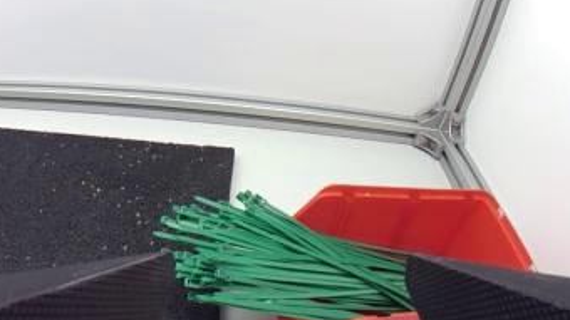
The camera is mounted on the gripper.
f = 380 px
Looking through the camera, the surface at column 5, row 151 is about 47 cm away.
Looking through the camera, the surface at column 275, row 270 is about 32 cm away.
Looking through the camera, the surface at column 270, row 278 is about 31 cm away.
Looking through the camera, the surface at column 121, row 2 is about 53 cm away.
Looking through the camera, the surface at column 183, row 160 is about 52 cm away.
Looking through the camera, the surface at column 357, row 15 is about 56 cm away.
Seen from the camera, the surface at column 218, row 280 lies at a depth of 29 cm.
